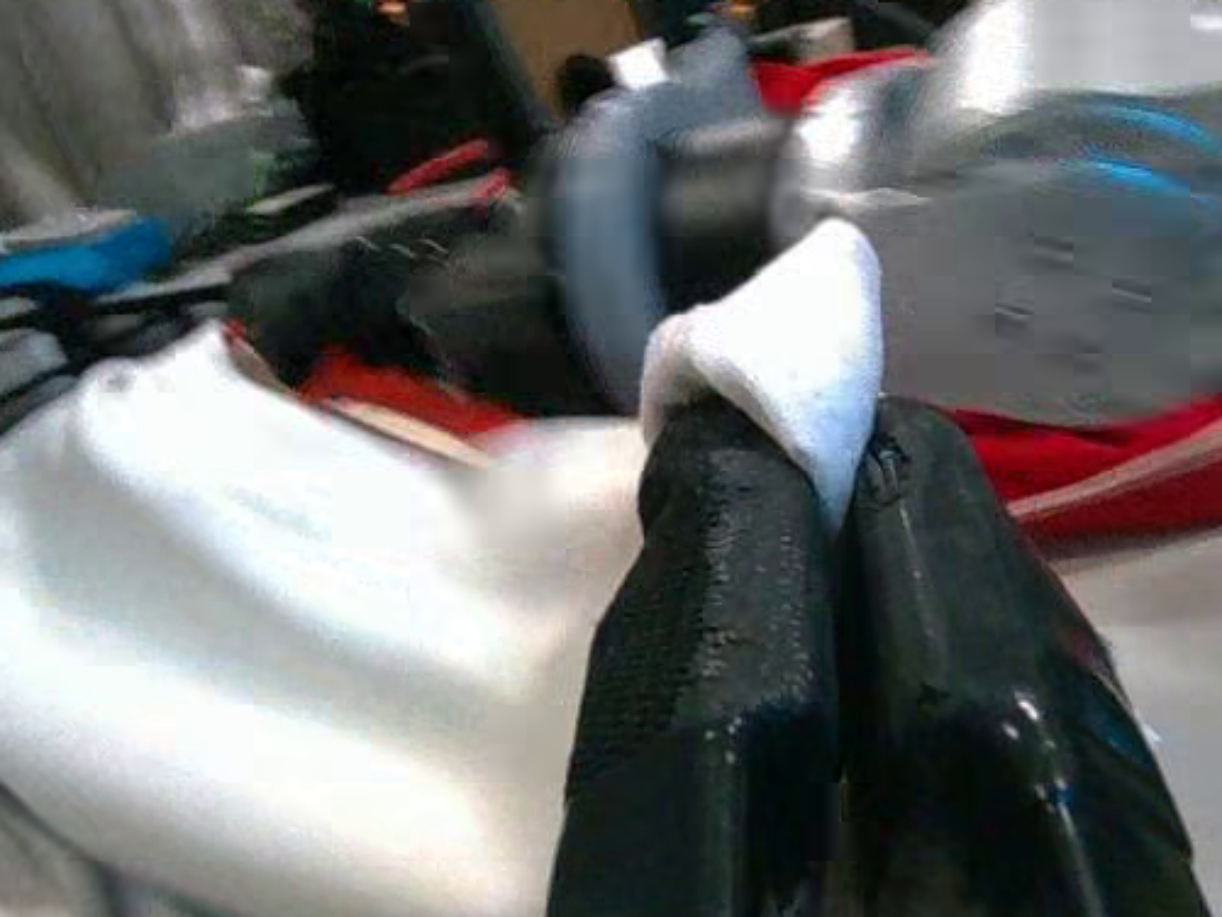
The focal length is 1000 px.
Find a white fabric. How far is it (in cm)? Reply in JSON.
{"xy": [789, 347], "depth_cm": 7.9}
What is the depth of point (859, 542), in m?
0.07
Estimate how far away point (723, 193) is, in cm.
16.6
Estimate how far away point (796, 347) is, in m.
0.08
